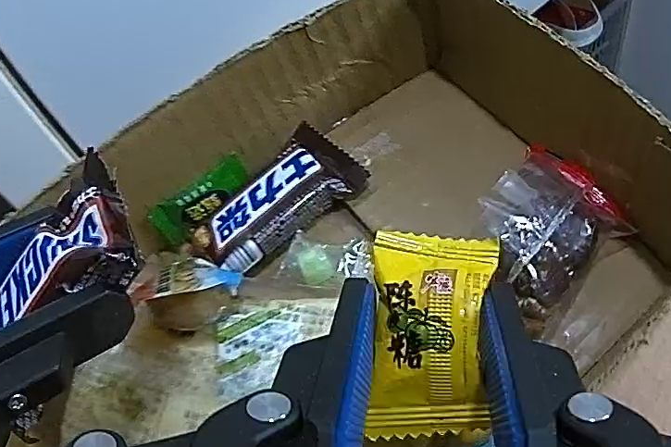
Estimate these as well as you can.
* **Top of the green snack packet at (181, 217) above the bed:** 0.8 inches
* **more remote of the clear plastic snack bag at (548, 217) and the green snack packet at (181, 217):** the green snack packet
